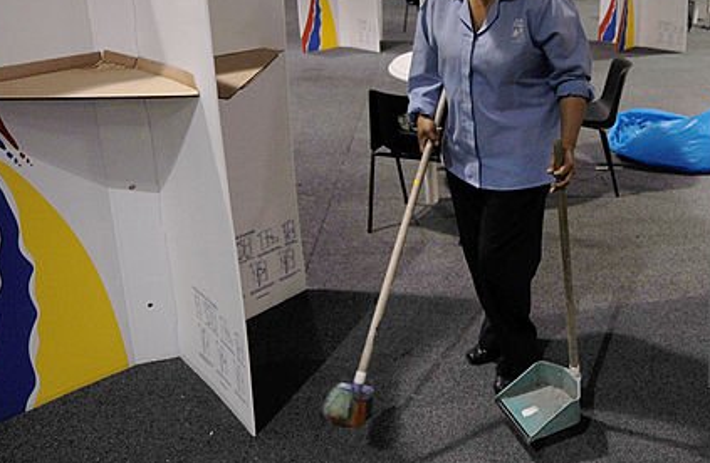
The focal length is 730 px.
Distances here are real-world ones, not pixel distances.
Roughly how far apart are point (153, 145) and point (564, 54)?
1.35 metres

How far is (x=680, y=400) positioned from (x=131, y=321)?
1.93 m

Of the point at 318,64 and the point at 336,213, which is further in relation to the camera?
the point at 318,64

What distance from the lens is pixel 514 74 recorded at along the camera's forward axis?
6.74ft

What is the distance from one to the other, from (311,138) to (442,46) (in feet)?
11.6

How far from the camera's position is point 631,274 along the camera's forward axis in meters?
3.28

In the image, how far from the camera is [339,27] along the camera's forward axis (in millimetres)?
8961

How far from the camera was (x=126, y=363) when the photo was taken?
9.70 ft

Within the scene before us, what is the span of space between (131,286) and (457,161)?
1238 mm

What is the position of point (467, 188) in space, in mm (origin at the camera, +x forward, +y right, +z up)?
(2338, 369, 139)

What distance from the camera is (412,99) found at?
2.39 meters

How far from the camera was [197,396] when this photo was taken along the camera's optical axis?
109 inches

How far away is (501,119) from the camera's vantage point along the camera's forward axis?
2.11m

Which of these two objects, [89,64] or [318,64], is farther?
[318,64]

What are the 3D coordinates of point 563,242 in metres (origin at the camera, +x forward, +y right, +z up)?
(2.20, 0.65, -0.04)

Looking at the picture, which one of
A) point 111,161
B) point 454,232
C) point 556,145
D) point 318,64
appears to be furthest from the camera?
point 318,64

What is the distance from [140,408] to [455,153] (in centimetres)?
134

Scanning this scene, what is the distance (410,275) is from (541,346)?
93 centimetres

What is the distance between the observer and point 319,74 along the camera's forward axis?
25.5ft

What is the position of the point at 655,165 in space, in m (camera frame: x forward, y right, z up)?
(4.47, 1.96, 0.42)

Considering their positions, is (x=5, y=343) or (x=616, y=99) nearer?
(x=5, y=343)

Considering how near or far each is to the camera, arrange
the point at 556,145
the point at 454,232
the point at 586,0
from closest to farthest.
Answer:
the point at 556,145 < the point at 454,232 < the point at 586,0

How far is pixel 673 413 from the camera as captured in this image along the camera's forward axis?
2.36 metres
